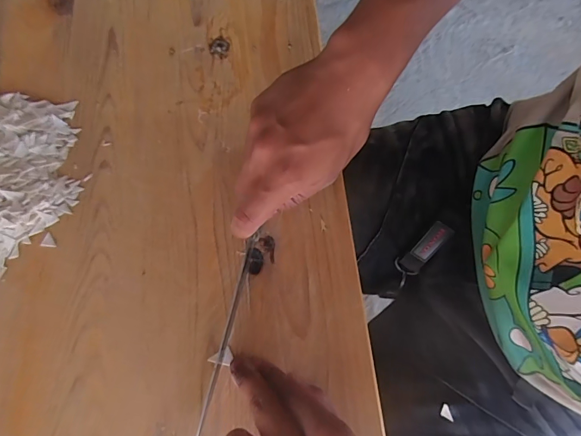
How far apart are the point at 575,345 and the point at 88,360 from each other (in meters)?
0.35

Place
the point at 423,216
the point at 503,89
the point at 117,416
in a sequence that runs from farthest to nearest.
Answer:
the point at 503,89 > the point at 423,216 > the point at 117,416

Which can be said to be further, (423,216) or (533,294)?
(423,216)

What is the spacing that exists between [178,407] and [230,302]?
0.283 feet

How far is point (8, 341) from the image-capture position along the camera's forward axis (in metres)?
0.29

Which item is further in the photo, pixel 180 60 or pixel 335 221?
pixel 180 60

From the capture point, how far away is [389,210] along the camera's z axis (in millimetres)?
424

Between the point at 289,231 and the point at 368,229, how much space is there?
127mm

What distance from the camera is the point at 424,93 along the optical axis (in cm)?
129.6

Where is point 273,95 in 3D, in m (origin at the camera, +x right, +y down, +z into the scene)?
(-0.013, -0.094, 0.294)

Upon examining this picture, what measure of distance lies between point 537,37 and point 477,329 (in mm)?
1510

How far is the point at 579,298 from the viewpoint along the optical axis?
0.876 feet

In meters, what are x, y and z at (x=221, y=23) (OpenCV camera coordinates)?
(-0.074, -0.209, 0.411)

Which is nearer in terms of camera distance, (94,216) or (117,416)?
(117,416)

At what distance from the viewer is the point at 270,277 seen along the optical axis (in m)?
0.33

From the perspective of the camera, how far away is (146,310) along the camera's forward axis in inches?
12.16

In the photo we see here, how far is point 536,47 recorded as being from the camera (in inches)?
56.26

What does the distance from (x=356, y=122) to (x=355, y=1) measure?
143.4 centimetres

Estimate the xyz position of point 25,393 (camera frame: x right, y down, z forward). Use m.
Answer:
(-0.195, 0.129, 0.281)

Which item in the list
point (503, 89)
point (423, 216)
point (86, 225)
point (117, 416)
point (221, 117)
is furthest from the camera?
point (503, 89)

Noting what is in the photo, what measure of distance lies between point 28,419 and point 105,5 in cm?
39.7

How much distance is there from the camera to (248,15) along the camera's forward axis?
1.347ft

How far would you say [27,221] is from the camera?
325 mm
